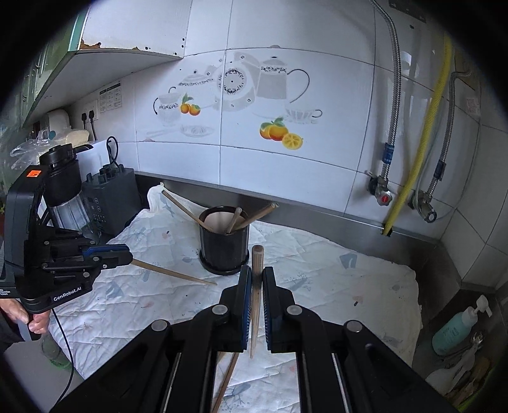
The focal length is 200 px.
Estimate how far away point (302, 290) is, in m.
0.374
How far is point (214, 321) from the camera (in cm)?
6.9
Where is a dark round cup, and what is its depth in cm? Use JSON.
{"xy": [223, 254], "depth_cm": 37.2}
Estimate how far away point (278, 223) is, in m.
0.478
